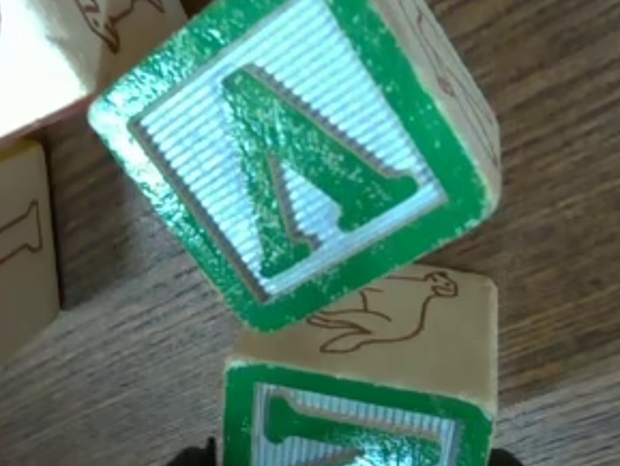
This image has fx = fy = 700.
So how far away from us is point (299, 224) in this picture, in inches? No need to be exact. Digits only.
3

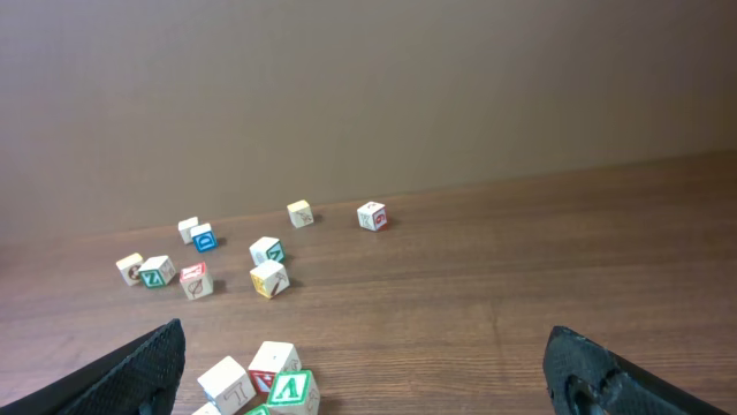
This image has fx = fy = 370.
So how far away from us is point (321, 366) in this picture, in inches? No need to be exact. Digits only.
13

